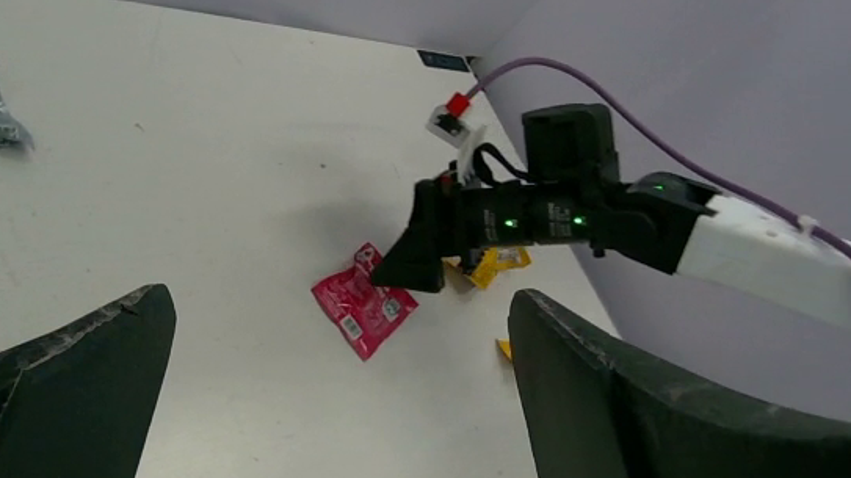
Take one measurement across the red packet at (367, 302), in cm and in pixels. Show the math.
Real size: about 7.8 cm
Endpoints: (344, 272), (391, 333)
Apparent size = sqrt((391 - 344)^2 + (333 - 272)^2) = 77 px
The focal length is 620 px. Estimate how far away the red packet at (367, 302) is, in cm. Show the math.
Distance = focal length * real size / apparent size = 620 * 7.8 / 77 = 62.8 cm
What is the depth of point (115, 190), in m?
0.542
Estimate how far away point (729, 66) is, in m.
0.773
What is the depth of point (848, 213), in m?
0.693
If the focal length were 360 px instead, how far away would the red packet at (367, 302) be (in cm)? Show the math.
Distance = focal length * real size / apparent size = 360 * 7.8 / 77 = 36.5 cm
